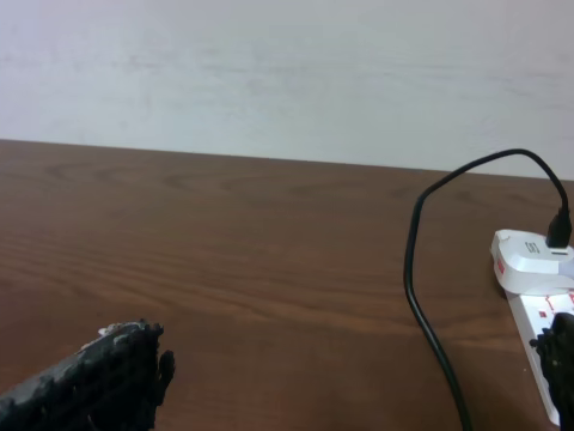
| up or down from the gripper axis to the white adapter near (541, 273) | down |
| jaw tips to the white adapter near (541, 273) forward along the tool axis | 20.4 centimeters |
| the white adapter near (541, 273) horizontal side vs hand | right |
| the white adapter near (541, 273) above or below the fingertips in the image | above |
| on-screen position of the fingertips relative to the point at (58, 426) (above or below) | above |
